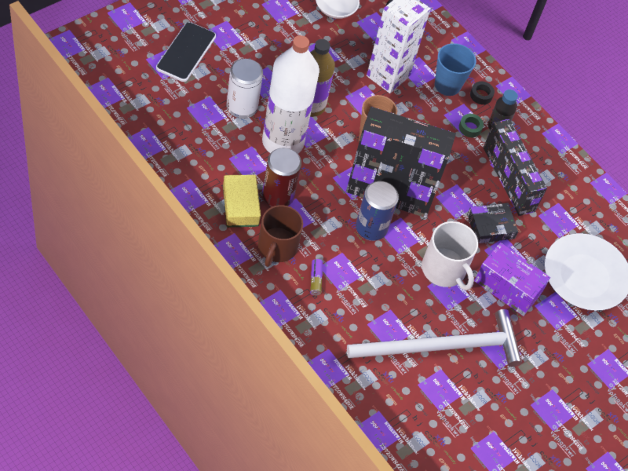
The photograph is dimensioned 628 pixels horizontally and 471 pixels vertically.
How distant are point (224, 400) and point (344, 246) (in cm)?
43.5

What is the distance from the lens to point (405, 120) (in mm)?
2390

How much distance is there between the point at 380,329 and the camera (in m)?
2.39

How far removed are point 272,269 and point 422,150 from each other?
1.217 ft

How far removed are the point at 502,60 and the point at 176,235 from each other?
5.985 feet

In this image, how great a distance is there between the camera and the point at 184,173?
8.260ft

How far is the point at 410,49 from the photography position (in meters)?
2.61

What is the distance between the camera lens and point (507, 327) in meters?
2.39

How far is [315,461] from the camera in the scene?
234.3 centimetres

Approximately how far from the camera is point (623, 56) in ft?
13.05

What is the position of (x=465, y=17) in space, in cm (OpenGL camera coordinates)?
(48.3, 69.3, -397.7)

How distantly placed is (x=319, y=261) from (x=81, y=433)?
3.204ft

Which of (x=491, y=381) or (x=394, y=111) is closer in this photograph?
(x=491, y=381)

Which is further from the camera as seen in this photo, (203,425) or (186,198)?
(203,425)

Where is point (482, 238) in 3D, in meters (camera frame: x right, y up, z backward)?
(0.337, -0.005, -2.503)

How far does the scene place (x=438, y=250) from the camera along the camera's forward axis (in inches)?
93.63

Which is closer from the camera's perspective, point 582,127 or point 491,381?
point 491,381

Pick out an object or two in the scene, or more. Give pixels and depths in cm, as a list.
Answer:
- can (281,177): 240.7 cm
- box (401,158): 240.2 cm
